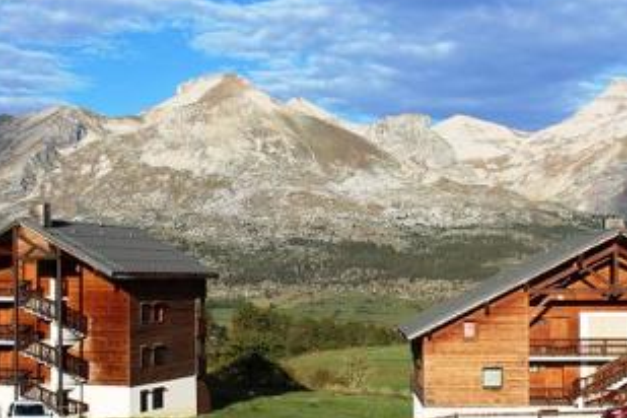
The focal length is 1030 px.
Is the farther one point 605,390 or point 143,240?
point 143,240

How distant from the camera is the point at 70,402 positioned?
5227 centimetres

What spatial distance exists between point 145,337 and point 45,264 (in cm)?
663

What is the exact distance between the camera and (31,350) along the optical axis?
52.7 m

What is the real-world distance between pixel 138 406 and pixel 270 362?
2738cm

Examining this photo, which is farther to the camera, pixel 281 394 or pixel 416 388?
pixel 281 394

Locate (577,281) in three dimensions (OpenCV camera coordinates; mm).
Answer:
(13517, 3702, 52511)

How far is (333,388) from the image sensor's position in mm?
73474

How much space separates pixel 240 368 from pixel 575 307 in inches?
1225

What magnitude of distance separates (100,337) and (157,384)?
4.04m

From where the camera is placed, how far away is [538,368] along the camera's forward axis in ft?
171

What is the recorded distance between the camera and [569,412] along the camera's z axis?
49.3 m

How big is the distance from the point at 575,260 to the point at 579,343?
13.8 feet

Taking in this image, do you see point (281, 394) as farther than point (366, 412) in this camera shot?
Yes

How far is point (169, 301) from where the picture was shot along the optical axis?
185ft

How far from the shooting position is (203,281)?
5981 cm

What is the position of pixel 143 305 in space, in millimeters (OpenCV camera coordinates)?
(-8839, 5023, 53553)

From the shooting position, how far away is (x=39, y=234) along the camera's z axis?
53.1 metres

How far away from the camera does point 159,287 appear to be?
182ft

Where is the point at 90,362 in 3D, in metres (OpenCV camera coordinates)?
(-11.33, 7.80, 52.31)

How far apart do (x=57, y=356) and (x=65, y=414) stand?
3063 mm
